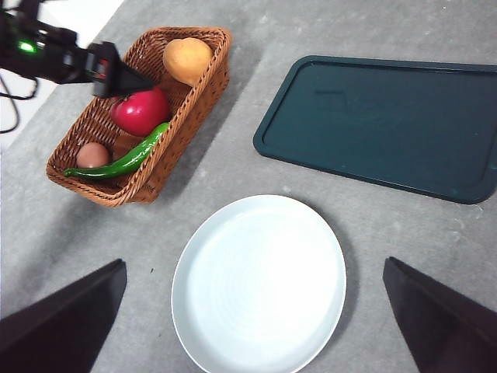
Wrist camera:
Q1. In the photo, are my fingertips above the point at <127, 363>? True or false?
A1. True

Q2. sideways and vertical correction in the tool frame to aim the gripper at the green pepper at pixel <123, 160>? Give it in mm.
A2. 176mm to the left and 67mm down

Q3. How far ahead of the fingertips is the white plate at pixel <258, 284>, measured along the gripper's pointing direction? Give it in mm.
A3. 192mm

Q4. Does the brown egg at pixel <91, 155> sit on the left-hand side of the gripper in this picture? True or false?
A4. True

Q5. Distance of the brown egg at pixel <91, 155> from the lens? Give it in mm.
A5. 500mm

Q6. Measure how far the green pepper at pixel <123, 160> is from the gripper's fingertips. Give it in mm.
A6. 395mm

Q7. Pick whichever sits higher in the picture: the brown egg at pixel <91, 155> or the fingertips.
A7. The brown egg at pixel <91, 155>

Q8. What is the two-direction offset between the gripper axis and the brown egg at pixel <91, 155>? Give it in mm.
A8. 232mm to the left and 70mm down

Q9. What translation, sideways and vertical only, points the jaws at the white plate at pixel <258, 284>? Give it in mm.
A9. 4mm to the right and 150mm down

